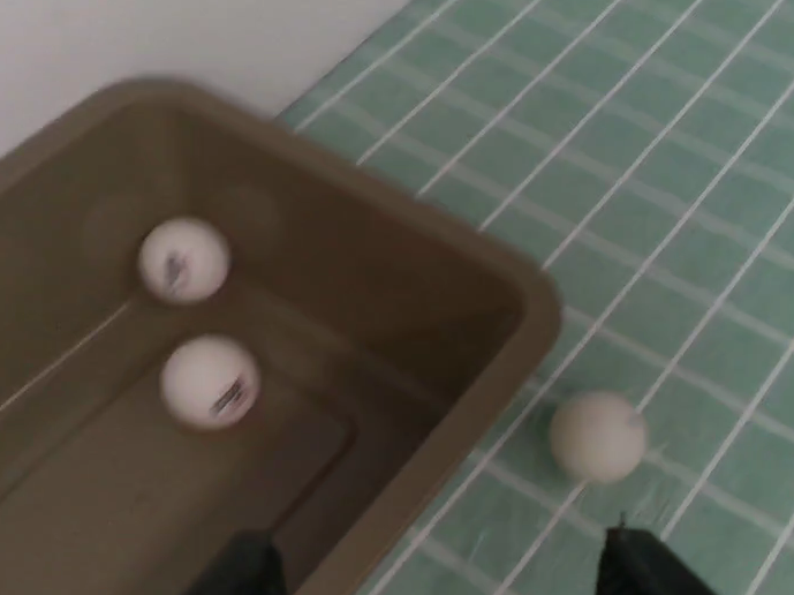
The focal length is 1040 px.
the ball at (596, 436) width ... 4.1 centimeters
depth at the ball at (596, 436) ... 43.1 centimeters
